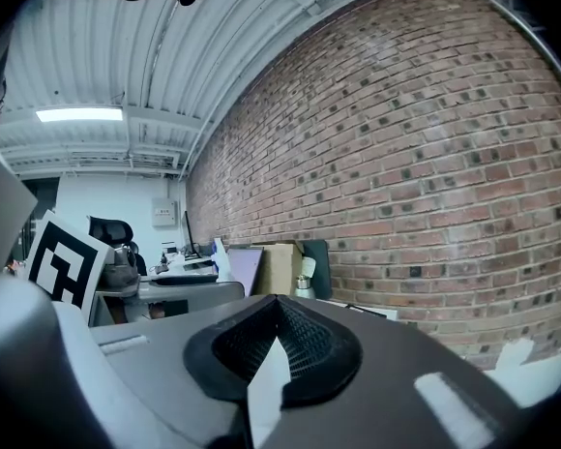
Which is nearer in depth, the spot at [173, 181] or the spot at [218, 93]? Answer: the spot at [218, 93]
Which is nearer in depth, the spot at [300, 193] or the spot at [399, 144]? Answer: the spot at [399, 144]
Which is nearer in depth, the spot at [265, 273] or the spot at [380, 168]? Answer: the spot at [380, 168]
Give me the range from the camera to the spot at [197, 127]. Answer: about 59.9 inches
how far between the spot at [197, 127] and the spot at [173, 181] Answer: about 63.7 inches
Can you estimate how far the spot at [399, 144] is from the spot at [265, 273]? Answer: about 28.3 inches
